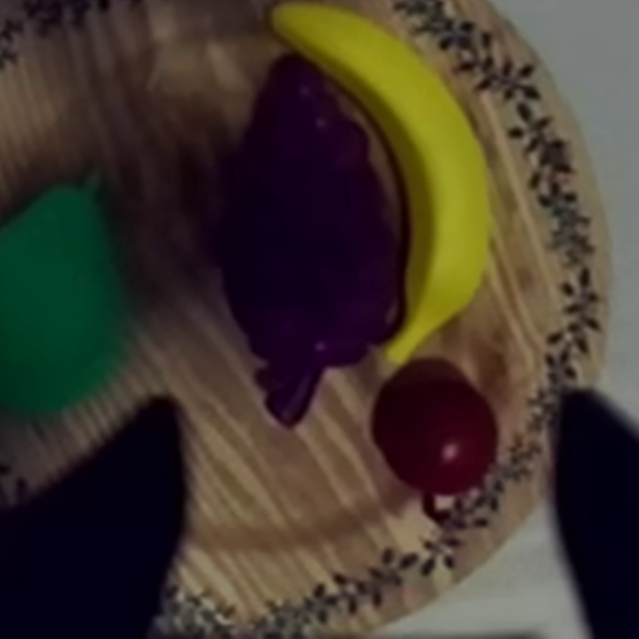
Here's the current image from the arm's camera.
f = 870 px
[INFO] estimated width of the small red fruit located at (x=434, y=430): 4.7 cm
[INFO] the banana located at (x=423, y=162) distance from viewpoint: 32.0 cm
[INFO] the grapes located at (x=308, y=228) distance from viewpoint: 29.2 cm
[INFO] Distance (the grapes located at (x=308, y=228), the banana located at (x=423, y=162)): 5.4 cm
